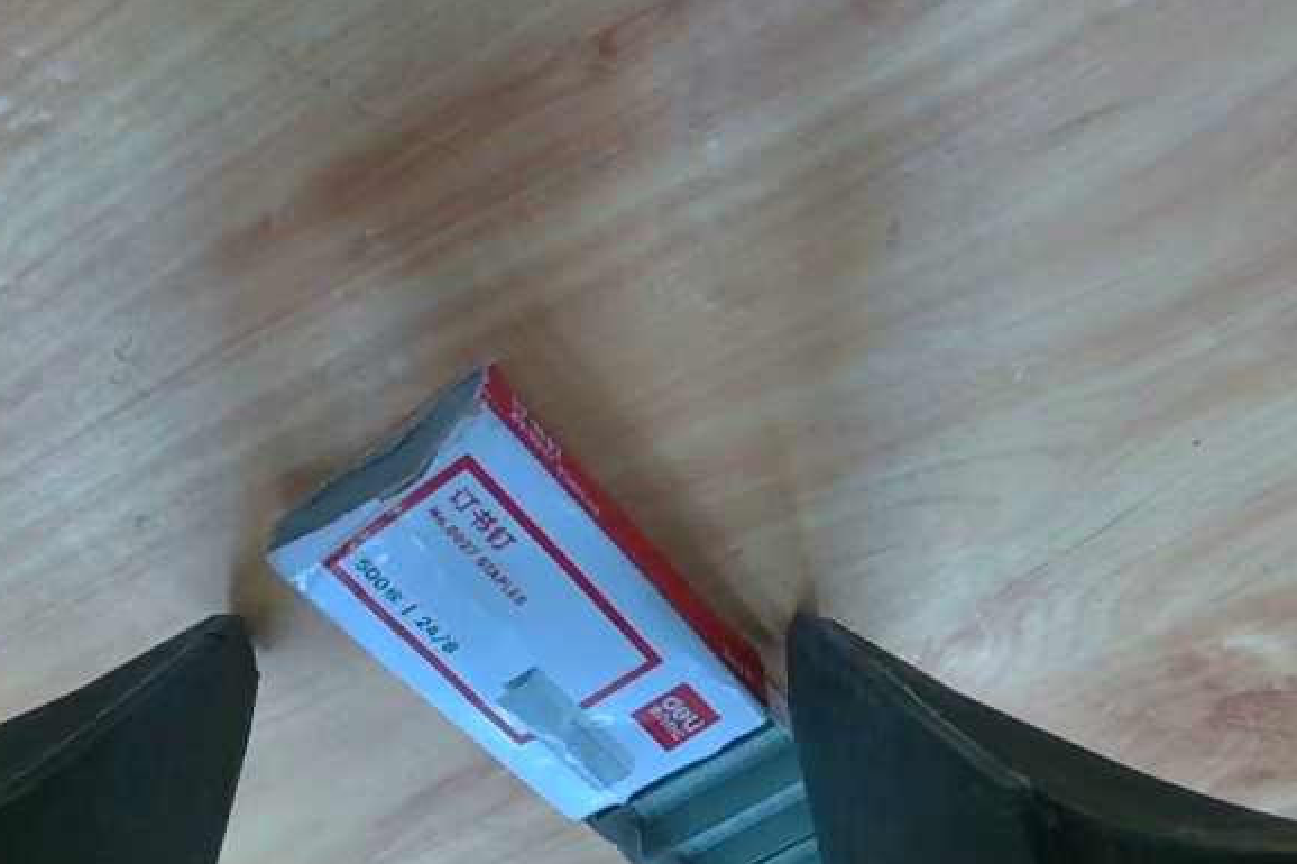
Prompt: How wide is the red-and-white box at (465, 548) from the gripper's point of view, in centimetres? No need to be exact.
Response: 4 centimetres.

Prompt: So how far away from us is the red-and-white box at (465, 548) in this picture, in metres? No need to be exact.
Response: 0.12 metres.

